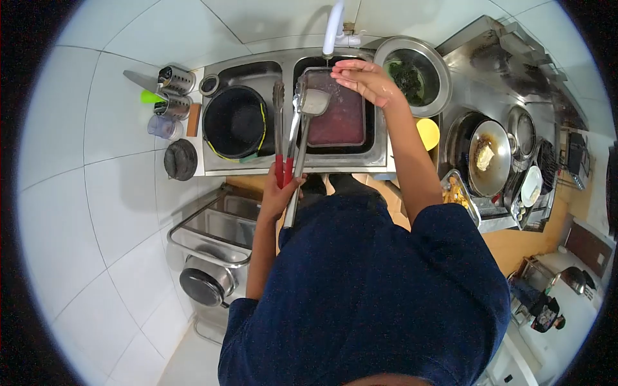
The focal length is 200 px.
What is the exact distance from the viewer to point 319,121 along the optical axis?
0.785 m

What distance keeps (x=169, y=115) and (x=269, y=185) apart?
1.996 ft

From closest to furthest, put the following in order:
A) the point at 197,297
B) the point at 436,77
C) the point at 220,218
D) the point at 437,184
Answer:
the point at 437,184 → the point at 436,77 → the point at 197,297 → the point at 220,218

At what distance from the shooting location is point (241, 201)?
1456 mm

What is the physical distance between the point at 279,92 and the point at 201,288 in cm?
83.8

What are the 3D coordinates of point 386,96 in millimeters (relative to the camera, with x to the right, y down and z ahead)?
(143, -207, 374)

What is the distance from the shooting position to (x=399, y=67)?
2.073ft

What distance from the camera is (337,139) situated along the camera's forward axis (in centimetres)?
80.5

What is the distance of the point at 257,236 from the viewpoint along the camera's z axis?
44.6 cm

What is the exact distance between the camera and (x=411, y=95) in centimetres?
66.4

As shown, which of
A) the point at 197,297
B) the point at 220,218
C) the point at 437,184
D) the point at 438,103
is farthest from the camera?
the point at 220,218

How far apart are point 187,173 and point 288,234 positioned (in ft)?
2.038

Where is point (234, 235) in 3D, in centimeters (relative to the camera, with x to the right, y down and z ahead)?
(-55.6, 28.1, 117.7)

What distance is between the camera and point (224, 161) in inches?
30.27

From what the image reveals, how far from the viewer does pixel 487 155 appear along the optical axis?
2.095ft

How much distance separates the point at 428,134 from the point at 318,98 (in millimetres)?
418

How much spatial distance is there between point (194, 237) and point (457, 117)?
1358mm

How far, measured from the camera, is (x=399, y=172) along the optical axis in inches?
15.56

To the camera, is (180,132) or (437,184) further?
(180,132)

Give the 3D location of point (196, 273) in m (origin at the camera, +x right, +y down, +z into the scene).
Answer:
(-0.537, 0.350, 0.680)

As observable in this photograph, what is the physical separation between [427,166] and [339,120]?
1.640 feet
